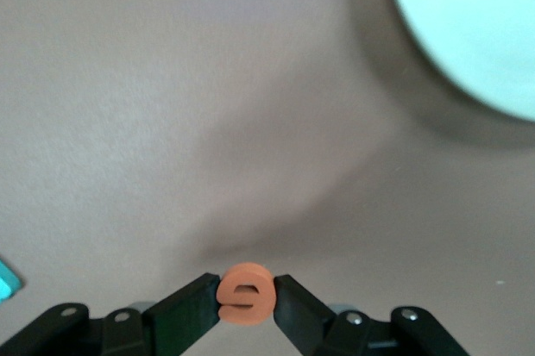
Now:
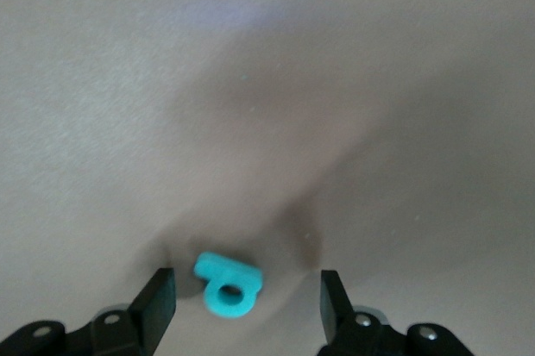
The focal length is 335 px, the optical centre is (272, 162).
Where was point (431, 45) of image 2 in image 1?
[395, 248]
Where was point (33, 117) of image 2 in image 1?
[111, 287]
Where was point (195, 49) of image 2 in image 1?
[231, 247]
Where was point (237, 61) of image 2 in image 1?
[260, 255]
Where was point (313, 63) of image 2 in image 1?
[313, 258]
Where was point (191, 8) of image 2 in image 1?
[231, 220]
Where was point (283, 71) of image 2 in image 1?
[291, 263]
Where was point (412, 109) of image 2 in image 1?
[381, 290]
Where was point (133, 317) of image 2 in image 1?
on the gripper
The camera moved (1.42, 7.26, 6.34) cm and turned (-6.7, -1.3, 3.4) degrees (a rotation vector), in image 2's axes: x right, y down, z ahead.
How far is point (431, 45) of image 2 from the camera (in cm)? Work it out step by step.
In image 1: (395, 248)
Lens distortion: small
Without the rotation = (395, 248) rotated by (6.7, 1.3, -3.4) degrees = (405, 200)
Shift in y = 200 − 45 = 155 px
Pixels from centre = 200 − 162 = 38 px
Depth = (focal length × move down − pixels from centre × move ahead) ÷ shift = (335 × 7.26 − 38 × 6.34) ÷ 155 = (2432.1 − 240.92) ÷ 155 = 2191.18 ÷ 155 = 14.1 cm
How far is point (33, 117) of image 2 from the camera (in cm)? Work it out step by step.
In image 1: (111, 287)
Lens distortion: small
Without the rotation = (111, 287) rotated by (6.7, 1.3, -3.4) degrees = (132, 252)
Shift in y = 252 − 117 = 135 px
Pixels from centre = 252 − 162 = 90 px
Depth = (focal length × move down − pixels from centre × move ahead) ÷ shift = (335 × 7.26 − 90 × 6.34) ÷ 135 = (2432.1 − 570.6) ÷ 135 = 1861.5 ÷ 135 = 13.8 cm
